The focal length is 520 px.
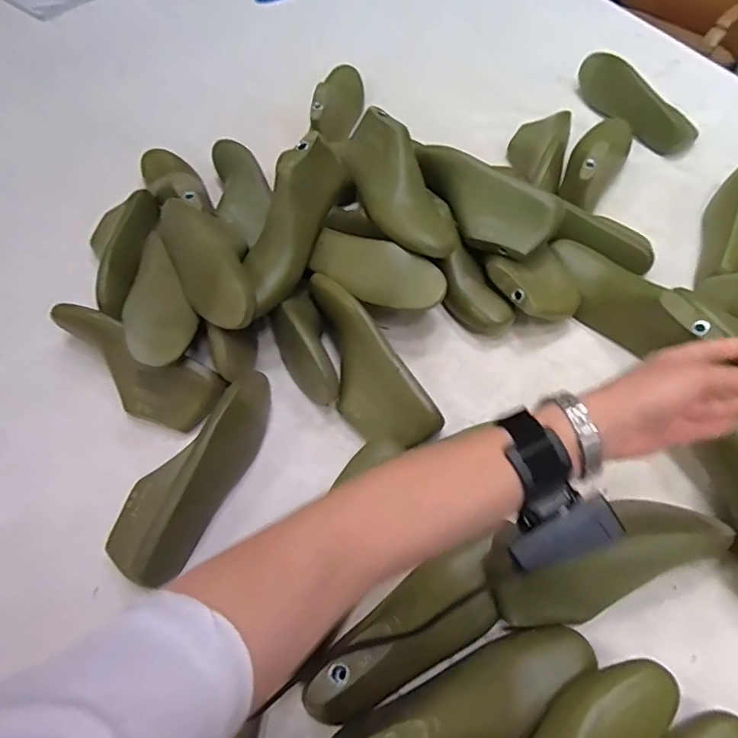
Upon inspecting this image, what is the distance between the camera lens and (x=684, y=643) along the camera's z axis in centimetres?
47.0

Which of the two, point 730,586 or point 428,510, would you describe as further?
point 730,586

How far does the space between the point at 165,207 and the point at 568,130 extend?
644 mm

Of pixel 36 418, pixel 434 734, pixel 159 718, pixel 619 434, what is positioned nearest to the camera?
pixel 159 718

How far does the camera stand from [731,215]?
2.242 ft

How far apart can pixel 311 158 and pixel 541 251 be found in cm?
30.6

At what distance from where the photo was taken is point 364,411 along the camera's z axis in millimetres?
576

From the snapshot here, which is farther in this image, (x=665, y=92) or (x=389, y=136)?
(x=665, y=92)

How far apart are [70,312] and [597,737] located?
0.673 meters

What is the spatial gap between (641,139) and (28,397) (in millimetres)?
995

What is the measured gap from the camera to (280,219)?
0.622 m

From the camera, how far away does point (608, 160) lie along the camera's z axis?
28.98 inches

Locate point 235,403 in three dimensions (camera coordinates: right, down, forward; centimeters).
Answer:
(-14.0, 3.7, 55.0)

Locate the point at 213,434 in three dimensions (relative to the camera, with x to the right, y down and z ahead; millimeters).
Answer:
(-157, 66, 525)

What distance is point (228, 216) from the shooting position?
75.4 centimetres

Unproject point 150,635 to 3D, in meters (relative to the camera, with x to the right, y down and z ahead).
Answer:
(-0.091, 0.111, 0.218)

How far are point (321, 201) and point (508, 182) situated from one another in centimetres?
22.6

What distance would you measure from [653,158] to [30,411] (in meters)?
0.985

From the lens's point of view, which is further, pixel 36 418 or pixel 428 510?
pixel 36 418

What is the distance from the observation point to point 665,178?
0.828 metres

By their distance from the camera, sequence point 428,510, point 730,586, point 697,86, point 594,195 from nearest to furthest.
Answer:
point 428,510, point 730,586, point 594,195, point 697,86

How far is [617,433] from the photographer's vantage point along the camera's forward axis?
1.095 feet

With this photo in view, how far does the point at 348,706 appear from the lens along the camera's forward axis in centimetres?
41.6
